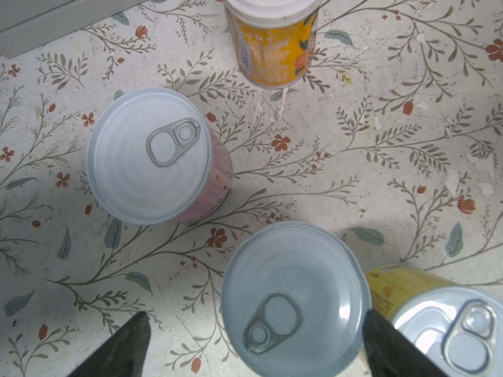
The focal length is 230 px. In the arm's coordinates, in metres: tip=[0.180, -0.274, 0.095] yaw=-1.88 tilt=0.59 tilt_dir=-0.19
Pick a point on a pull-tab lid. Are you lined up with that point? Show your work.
Pull-tab lid: pixel (296, 291)
Spot straight below the gripper: (256, 304)
Gap right in the image ≈ 0.021 m
Gap up in the image ≈ 0.007 m
Image right, in the arm's axes = (cos(yaw), sin(yaw)) = (cos(-1.88), sin(-1.88)) = (-0.304, -0.953)
Image up, in the arm's axes = (-sin(yaw), cos(yaw)) = (0.953, -0.304)
Move = gap right × image right + gap up × image up = 0.021 × (-0.304, -0.953) + 0.007 × (0.953, -0.304) = (0.000, -0.022) m
Target = tip + move = (0.180, -0.274) + (0.000, -0.022) = (0.180, -0.296) m
Length of the move = √(0.000² + (-0.022)²) = 0.022 m
Lined up (within 0.02 m)? 0.022 ≥ 0.02, so no
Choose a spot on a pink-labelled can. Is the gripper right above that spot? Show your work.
Pink-labelled can: pixel (157, 158)
Spot straight below the gripper: (256, 304)
Gap right in the image ≈ -0.056 m
Gap up in the image ≈ 0.074 m
Image right, in the arm's axes = (cos(yaw), sin(yaw)) = (cos(-1.88), sin(-1.88)) = (-0.304, -0.953)
Image up, in the arm's axes = (-sin(yaw), cos(yaw)) = (0.953, -0.304)
Move = gap right × image right + gap up × image up = -0.056 × (-0.304, -0.953) + 0.074 × (0.953, -0.304) = (0.088, 0.031) m
Target = tip + move = (0.180, -0.274) + (0.088, 0.031) = (0.268, -0.243) m
Length of the move = √(0.088² + 0.031²) = 0.093 m
Lined up (within 0.02 m)? 0.093 ≥ 0.02, so no
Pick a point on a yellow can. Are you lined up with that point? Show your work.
Yellow can: pixel (271, 16)
Spot straight below the gripper: (256, 304)
Gap right in the image ≈ 0.011 m
Gap up in the image ≈ 0.140 m
Image right, in the arm's axes = (cos(yaw), sin(yaw)) = (cos(-1.88), sin(-1.88)) = (-0.304, -0.953)
Image up, in the arm's axes = (-sin(yaw), cos(yaw)) = (0.953, -0.304)
Move = gap right × image right + gap up × image up = 0.011 × (-0.304, -0.953) + 0.140 × (0.953, -0.304) = (0.130, -0.053) m
Target = tip + move = (0.180, -0.274) + (0.130, -0.053) = (0.310, -0.327) m
Length of the move = √(0.130² + (-0.053)²) = 0.140 m
Lined up (within 0.02 m)? 0.140 ≥ 0.02, so no
